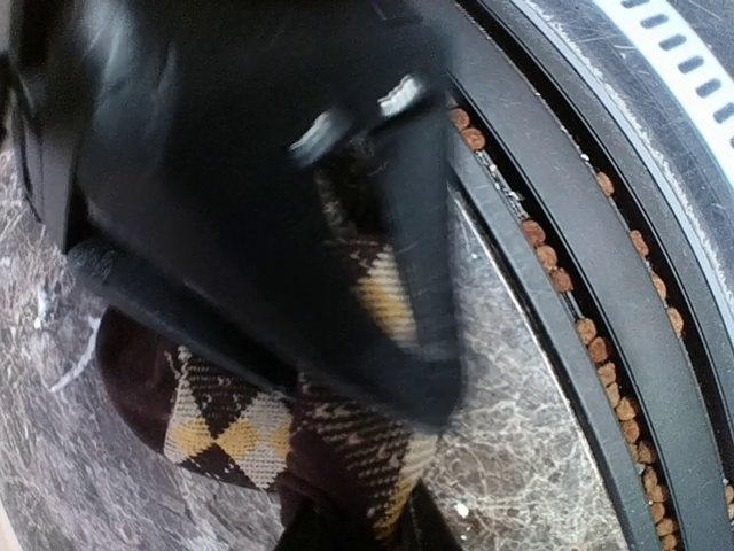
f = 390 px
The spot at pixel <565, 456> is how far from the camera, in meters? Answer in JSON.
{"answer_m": 0.094}
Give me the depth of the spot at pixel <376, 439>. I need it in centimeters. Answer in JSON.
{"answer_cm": 7.1}
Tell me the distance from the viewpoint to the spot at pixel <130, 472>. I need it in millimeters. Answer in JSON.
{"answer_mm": 120}
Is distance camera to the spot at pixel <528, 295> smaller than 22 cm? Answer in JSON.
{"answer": true}
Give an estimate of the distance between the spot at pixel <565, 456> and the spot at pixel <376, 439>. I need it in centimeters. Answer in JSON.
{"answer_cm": 6.4}
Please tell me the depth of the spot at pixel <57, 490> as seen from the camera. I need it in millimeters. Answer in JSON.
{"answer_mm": 127}
